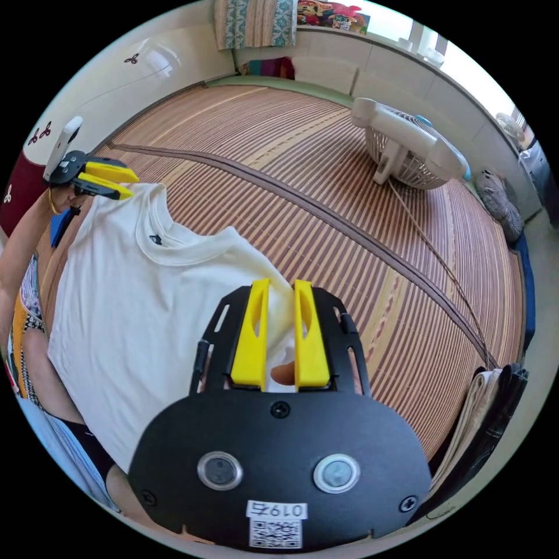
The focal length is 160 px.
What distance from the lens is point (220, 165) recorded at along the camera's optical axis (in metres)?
0.272

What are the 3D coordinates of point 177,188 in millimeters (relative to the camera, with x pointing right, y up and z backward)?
(-205, 185, -249)

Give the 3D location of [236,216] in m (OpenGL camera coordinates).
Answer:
(-0.070, 0.104, -0.235)

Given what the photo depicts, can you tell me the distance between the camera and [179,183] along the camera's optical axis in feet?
0.831

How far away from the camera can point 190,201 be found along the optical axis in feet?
0.792

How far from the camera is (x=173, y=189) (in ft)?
0.814

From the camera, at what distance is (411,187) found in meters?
0.320

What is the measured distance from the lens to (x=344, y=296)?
21.8 cm

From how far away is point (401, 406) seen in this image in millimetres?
168

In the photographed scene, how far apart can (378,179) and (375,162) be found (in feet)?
0.297

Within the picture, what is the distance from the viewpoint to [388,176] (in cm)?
31.1

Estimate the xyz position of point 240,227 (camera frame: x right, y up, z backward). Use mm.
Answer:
(-62, 83, -233)

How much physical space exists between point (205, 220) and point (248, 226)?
7.3cm

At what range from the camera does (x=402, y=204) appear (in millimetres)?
285
